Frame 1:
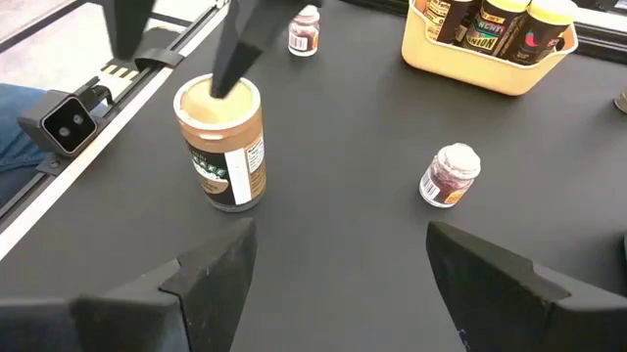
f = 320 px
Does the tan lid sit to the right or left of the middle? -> left
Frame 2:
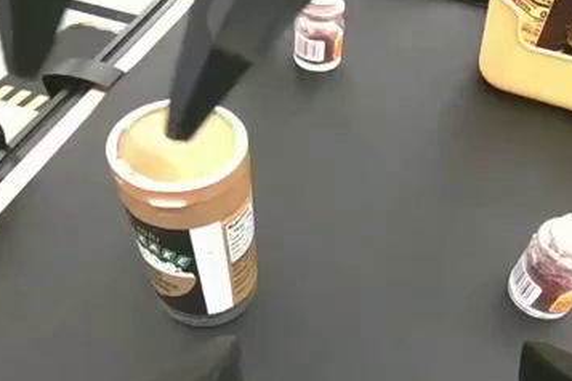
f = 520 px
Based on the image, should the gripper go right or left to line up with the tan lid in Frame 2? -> left
